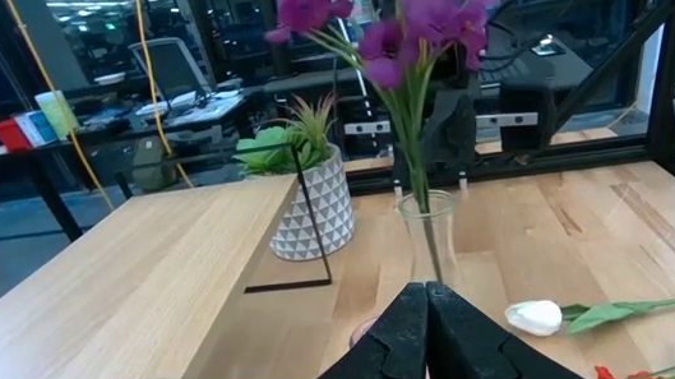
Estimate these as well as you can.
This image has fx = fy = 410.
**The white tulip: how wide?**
1.1 in

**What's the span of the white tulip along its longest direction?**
1.9 in

